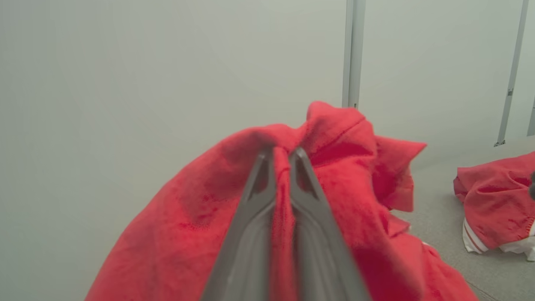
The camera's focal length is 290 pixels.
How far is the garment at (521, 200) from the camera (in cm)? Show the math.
Real size ≈ 16.1 cm
Edge pixels: (514, 157), (532, 261)
Size in the image = sqrt((532 - 514)^2 + (261 - 157)^2) = 106 px
Distance = focal length * real size / size in the image = 290 * 16.1 / 106 = 44.0 cm
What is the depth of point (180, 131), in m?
0.679
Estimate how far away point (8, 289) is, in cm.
56.5
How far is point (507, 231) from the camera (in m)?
0.430
